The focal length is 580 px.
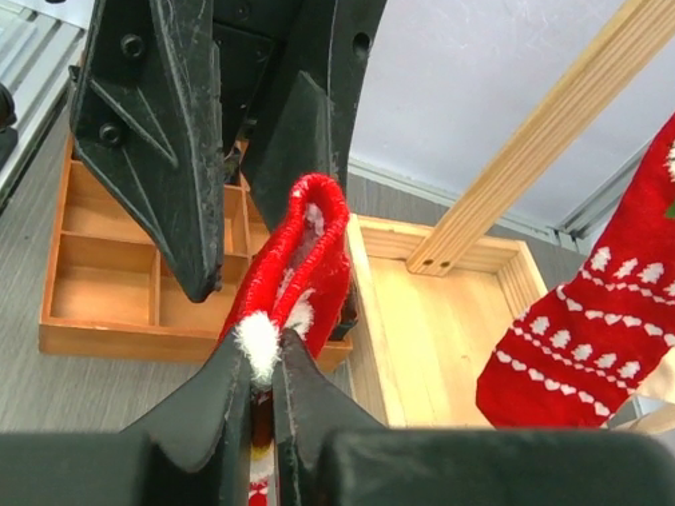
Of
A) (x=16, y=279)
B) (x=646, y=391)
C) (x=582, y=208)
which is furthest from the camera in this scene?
(x=582, y=208)

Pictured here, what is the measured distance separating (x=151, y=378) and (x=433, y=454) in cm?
47.2

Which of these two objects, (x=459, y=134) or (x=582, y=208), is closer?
(x=459, y=134)

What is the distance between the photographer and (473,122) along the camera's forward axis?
784mm

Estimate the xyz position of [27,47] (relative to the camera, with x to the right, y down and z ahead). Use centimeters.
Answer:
(-36.1, -24.0, 64.0)

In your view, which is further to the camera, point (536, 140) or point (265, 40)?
point (536, 140)

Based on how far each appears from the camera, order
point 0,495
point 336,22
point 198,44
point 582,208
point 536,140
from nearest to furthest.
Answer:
point 0,495 < point 198,44 < point 336,22 < point 536,140 < point 582,208

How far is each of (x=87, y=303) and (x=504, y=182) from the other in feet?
1.296

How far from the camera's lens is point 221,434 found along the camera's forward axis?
0.257 ft

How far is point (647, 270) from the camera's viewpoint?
0.329m

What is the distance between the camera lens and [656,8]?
43.6 centimetres

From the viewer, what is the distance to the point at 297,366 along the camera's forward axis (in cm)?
11.3

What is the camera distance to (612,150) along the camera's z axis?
0.809 m

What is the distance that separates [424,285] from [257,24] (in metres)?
0.498

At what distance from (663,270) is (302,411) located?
0.296 meters

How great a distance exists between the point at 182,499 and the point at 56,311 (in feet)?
1.550

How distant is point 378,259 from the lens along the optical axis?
0.654 metres

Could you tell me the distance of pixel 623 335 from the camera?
359 millimetres

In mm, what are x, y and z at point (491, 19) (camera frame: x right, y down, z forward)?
(170, -263, 681)

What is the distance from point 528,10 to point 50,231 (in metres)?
0.560

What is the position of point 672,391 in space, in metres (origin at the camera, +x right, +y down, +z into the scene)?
(0.211, 0.088, 0.387)

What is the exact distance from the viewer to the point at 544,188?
863 millimetres

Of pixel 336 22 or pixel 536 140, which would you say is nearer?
pixel 336 22
